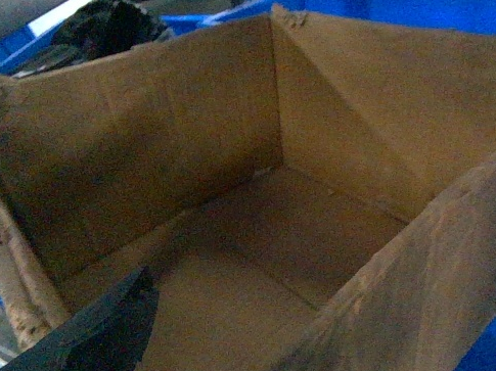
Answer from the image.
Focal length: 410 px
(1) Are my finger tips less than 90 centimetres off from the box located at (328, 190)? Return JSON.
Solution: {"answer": true}
